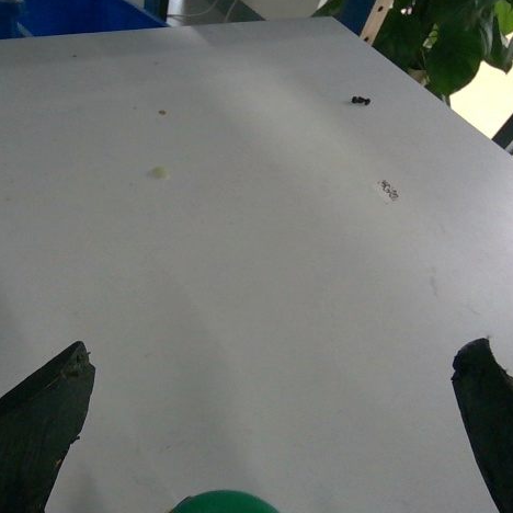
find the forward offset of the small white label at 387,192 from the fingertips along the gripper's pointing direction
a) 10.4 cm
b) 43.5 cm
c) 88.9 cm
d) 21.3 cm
d)
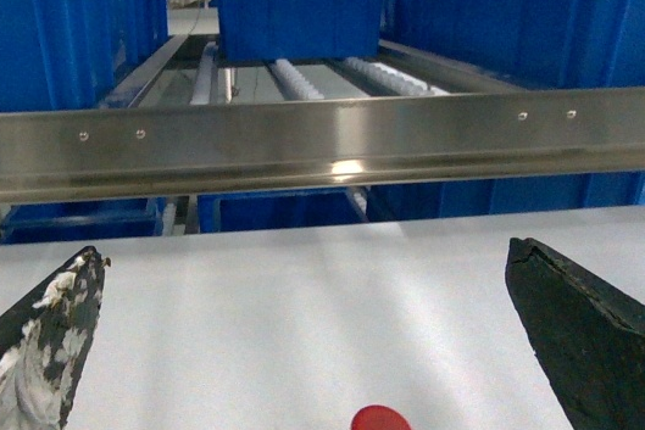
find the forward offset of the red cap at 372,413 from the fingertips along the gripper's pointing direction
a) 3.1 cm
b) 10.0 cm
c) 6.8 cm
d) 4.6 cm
b)
